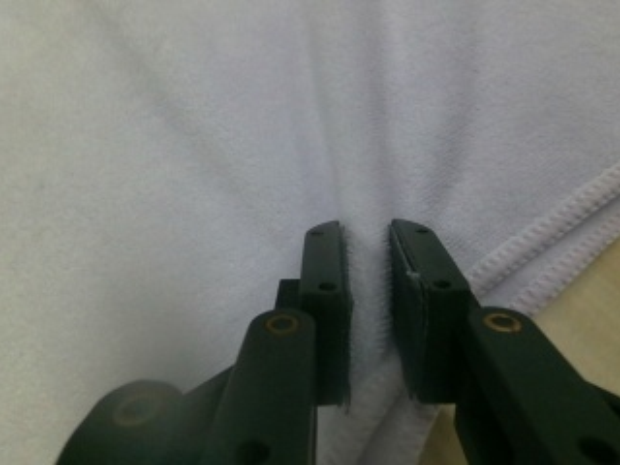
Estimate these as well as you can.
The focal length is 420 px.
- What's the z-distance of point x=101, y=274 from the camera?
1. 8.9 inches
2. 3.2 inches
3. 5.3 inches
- 3
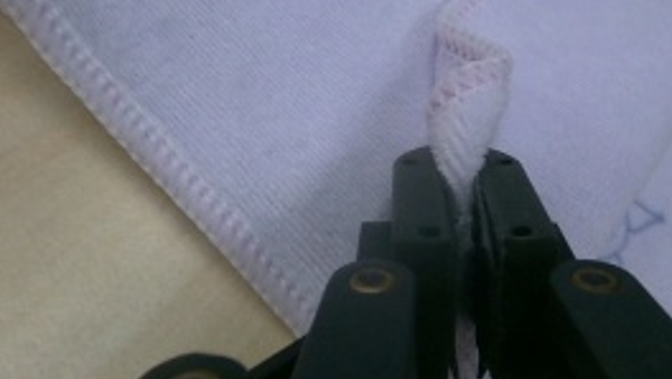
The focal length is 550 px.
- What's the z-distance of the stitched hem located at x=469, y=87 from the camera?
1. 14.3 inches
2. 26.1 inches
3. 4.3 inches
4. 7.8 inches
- 3
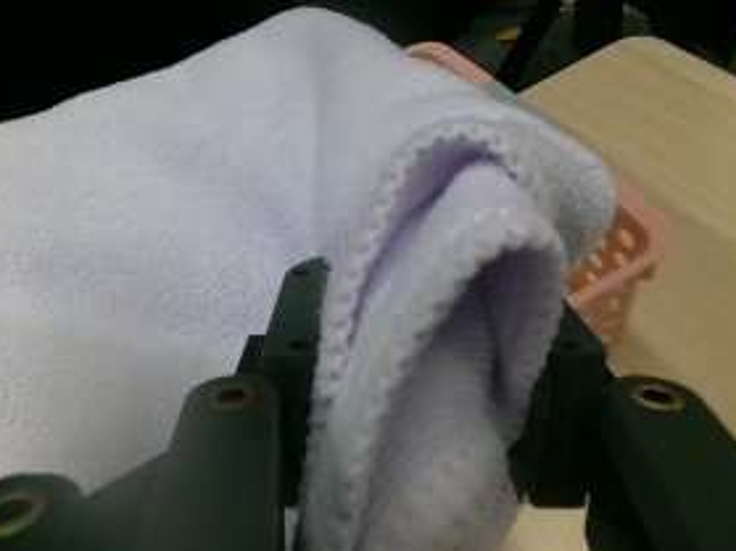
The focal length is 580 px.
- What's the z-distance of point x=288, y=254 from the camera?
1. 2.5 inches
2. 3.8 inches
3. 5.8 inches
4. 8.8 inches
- 3
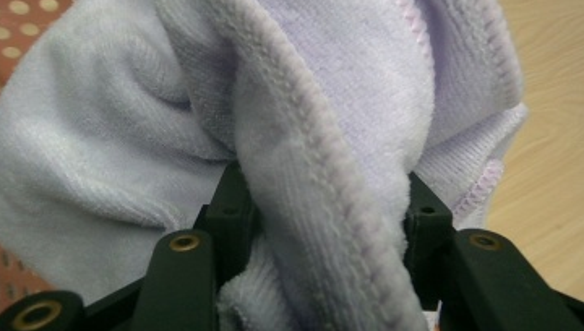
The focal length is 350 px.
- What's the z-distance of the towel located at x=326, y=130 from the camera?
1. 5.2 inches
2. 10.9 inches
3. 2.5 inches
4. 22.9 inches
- 3
